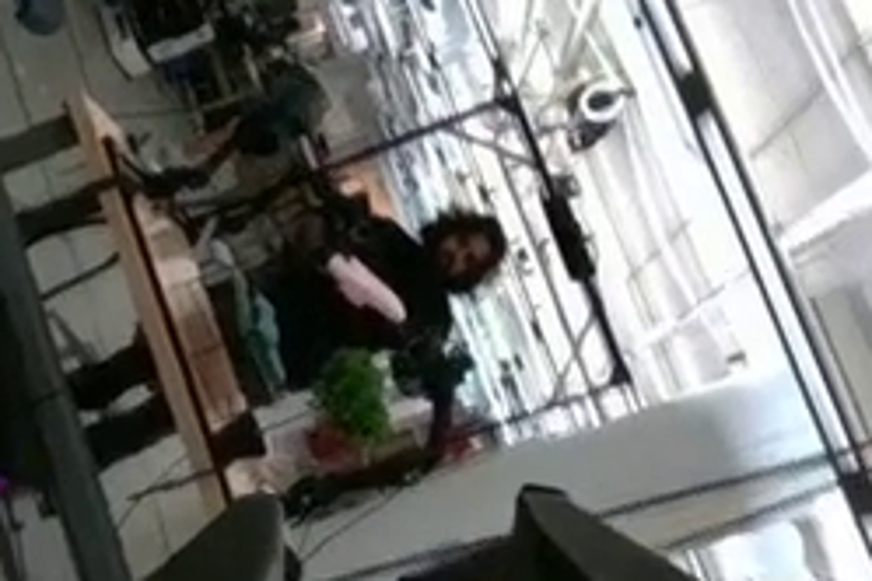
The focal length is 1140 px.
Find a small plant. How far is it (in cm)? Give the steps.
Position in the image: (351, 386)
Edges: (342, 351), (358, 441)
Apparent size = √((358 − 342)² + (441 − 351)²) = 91 px
Actual size ≈ 21.2 cm
Depth = focal length × actual size ÷ apparent size = 1140 × 21.2 ÷ 91 = 265.6 cm
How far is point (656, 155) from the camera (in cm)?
467.6
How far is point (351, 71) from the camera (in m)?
4.917
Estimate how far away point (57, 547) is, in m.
3.027
